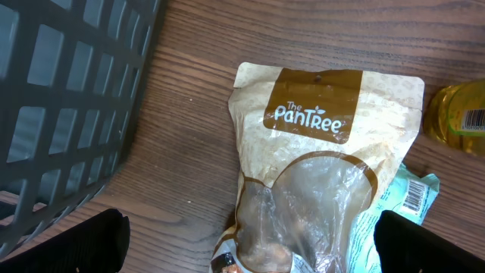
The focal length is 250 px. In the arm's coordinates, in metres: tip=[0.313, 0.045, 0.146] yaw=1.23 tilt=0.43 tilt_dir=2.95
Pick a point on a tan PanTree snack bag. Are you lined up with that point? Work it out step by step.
Tan PanTree snack bag: pixel (327, 122)
Where the gripper would land: (250, 173)
Offset right in the picture ≈ 0.060 m
Offset up in the picture ≈ 0.043 m
Picture right, in the arm's axes = (cos(yaw), sin(yaw)) = (cos(1.23), sin(1.23)) = (0.334, 0.942)
Picture up, in the arm's axes = (-sin(yaw), cos(yaw)) = (-0.942, 0.334)
Move = offset right × picture right + offset up × picture up = 0.060 × (0.334, 0.942) + 0.043 × (-0.942, 0.334) = (-0.020, 0.071) m
Goal = tip + move = (0.313, 0.045) + (-0.020, 0.071) = (0.293, 0.116) m
Length of the move = √((-0.020)² + 0.071²) = 0.074 m
Lined up (within 0.02 m)? 0.074 ≥ 0.02, so no
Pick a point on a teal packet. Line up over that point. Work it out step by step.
Teal packet: pixel (408, 197)
Where the gripper would land: (250, 173)
Offset right in the picture ≈ 0.138 m
Offset up in the picture ≈ -0.021 m
Picture right, in the arm's axes = (cos(yaw), sin(yaw)) = (cos(1.23), sin(1.23)) = (0.334, 0.942)
Picture up, in the arm's axes = (-sin(yaw), cos(yaw)) = (-0.942, 0.334)
Move = offset right × picture right + offset up × picture up = 0.138 × (0.334, 0.942) + (-0.021) × (-0.942, 0.334) = (0.066, 0.123) m
Goal = tip + move = (0.313, 0.045) + (0.066, 0.123) = (0.379, 0.168) m
Length of the move = √(0.066² + 0.123²) = 0.140 m
Lined up already (within 0.02 m)? 0.140 ≥ 0.02, so no
